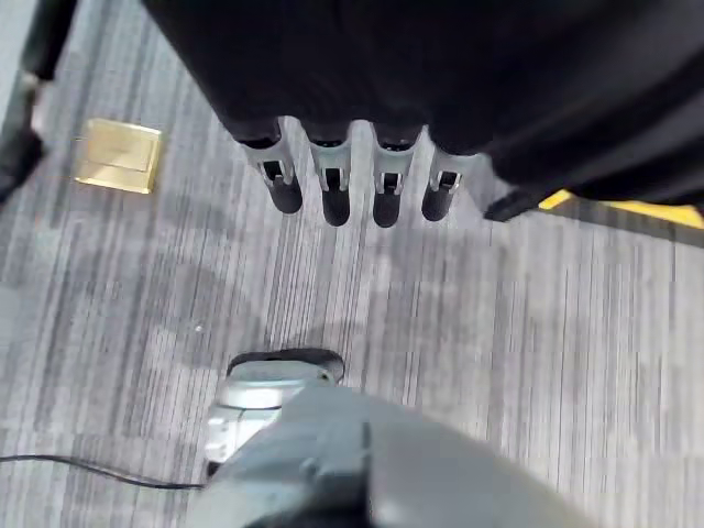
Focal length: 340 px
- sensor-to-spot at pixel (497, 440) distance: 658 millimetres.
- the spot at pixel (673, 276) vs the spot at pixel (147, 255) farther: The spot at pixel (673, 276).
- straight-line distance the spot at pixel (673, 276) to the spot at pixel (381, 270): 696 millimetres.
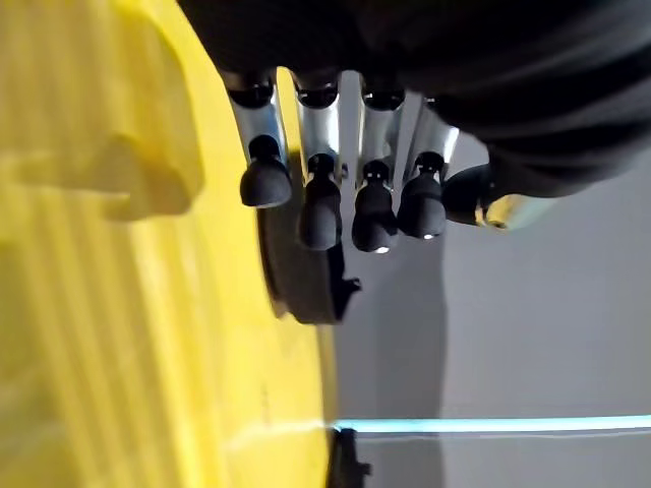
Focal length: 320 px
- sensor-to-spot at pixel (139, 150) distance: 130 millimetres.
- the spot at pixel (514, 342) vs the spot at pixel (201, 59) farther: The spot at pixel (514, 342).
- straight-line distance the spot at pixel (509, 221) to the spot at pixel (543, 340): 745 millimetres.
